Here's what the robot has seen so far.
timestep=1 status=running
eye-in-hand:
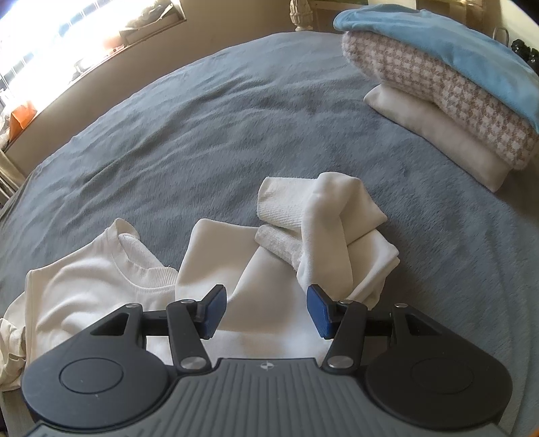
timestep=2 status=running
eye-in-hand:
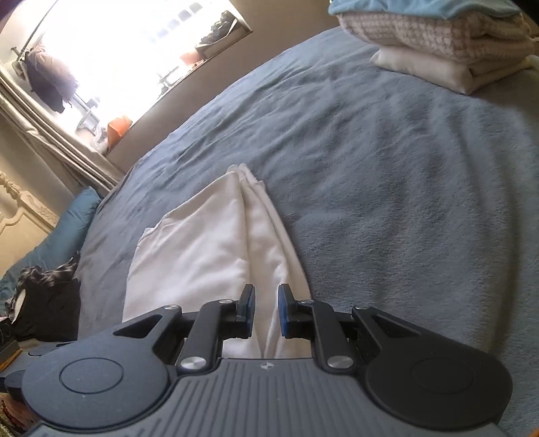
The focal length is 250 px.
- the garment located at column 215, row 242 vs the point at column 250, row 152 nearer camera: the garment located at column 215, row 242
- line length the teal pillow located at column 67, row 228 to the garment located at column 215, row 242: 109.5 centimeters
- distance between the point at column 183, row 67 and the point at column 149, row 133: 65.9 centimeters
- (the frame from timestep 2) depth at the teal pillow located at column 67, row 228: 91.6 centimeters
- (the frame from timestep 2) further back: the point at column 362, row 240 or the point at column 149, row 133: the point at column 149, row 133
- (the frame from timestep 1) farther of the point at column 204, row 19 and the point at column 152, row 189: the point at column 204, row 19
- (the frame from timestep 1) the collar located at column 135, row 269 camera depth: 23.2 centimeters
